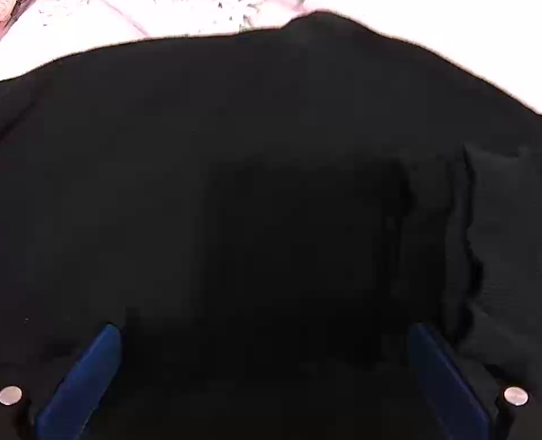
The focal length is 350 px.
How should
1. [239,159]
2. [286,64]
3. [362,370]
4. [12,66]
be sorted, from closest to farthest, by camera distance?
[362,370] < [239,159] < [286,64] < [12,66]

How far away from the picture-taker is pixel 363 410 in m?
0.108

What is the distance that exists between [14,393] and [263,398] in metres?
0.081

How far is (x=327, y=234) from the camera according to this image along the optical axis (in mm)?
136

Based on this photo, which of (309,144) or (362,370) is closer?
(362,370)

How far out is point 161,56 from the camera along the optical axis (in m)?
0.169

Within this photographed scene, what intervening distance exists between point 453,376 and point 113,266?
125 mm

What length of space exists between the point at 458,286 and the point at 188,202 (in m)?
0.111

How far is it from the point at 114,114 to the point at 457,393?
0.178 meters

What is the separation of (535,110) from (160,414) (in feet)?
0.910

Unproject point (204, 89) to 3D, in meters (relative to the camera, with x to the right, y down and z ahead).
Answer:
(-0.032, -0.064, 0.161)

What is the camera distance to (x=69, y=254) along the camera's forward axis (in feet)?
0.420

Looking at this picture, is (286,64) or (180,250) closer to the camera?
(180,250)

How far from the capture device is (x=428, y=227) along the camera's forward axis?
0.424 feet

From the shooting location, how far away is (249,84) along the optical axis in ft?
0.531

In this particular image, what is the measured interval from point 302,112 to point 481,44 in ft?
0.562

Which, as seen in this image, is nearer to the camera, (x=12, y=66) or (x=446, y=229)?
(x=446, y=229)

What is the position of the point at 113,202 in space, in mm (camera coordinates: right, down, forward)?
(-66, -7, 137)

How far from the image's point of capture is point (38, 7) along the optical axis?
0.721ft

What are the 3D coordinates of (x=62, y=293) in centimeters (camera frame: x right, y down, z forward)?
(-8.5, 3.0, 12.3)

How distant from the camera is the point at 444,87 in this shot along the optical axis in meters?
0.169

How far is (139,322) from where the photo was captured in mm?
121

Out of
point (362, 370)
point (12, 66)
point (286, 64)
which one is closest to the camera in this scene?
point (362, 370)
